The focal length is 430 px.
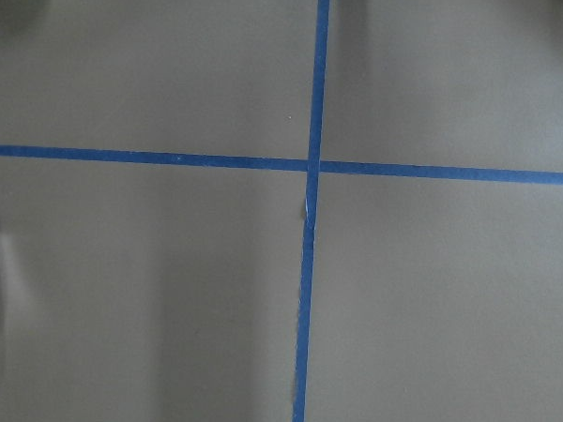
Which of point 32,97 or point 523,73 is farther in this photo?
point 32,97

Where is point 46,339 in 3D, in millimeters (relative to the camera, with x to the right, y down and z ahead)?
(-209, 115, 388)

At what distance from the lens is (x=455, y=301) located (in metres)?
0.366

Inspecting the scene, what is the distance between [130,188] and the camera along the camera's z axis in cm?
38.3

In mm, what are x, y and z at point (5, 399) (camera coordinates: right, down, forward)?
(-248, 169, 390)

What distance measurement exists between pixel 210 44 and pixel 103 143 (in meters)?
0.128

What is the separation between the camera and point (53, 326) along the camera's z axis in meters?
0.387

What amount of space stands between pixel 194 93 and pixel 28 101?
5.96 inches

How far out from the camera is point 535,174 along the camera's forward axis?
0.362 meters

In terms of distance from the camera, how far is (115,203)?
0.384m

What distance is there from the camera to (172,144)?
0.381m

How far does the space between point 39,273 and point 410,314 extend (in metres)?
0.327

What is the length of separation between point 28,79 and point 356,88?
29.2 cm

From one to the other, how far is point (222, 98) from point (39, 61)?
17.0 cm

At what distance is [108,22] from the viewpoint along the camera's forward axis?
0.385 meters

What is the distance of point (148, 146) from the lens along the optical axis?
0.382m

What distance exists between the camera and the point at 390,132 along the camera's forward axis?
0.370 m

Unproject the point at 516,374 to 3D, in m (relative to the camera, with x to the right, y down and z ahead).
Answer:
(0.197, 0.137, 0.363)

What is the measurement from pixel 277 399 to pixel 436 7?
0.362 m
